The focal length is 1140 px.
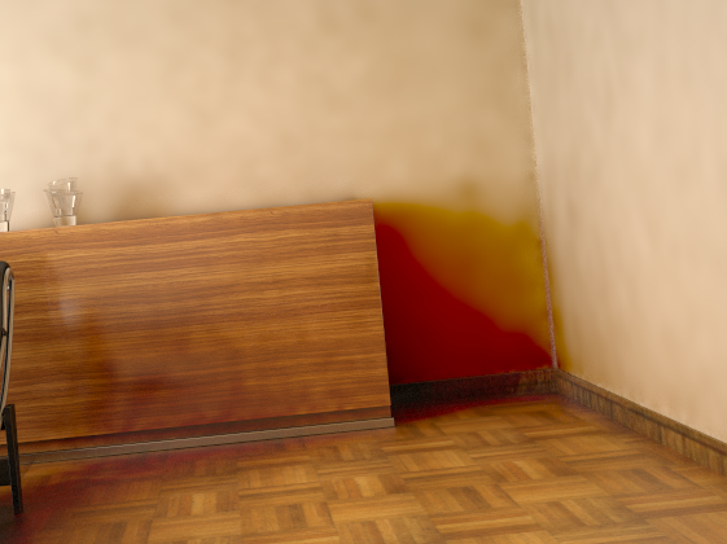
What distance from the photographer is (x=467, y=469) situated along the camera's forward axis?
148 inches

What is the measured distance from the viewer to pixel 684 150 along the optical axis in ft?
11.4

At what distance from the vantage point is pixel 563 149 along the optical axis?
4.63 metres

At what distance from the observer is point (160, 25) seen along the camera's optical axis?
4786mm

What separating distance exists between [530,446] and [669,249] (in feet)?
2.79

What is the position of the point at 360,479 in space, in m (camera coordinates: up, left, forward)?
(-0.66, 0.01, 3.73)

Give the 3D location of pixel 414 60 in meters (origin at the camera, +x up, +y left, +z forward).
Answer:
(0.92, -0.22, 4.93)

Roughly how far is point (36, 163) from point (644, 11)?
2556 mm

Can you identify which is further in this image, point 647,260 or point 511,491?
point 647,260

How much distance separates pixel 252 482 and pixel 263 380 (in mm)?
716

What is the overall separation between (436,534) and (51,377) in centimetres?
192

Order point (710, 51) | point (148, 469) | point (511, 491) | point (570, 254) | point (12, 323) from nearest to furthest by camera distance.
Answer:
1. point (710, 51)
2. point (511, 491)
3. point (12, 323)
4. point (148, 469)
5. point (570, 254)

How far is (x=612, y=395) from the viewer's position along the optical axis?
436 cm

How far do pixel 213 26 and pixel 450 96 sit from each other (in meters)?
1.07

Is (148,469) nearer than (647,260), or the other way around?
(647,260)

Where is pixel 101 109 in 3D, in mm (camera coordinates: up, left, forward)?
(690, 1113, 4773)

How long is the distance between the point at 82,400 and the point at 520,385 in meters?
1.87

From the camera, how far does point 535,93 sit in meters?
4.91

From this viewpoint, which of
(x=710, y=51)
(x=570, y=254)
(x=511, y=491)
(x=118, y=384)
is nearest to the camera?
(x=710, y=51)

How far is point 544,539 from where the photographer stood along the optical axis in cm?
297

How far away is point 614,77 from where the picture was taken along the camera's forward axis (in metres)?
3.96

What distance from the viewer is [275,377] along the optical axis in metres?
4.48

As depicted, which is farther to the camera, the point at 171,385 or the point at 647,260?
the point at 171,385
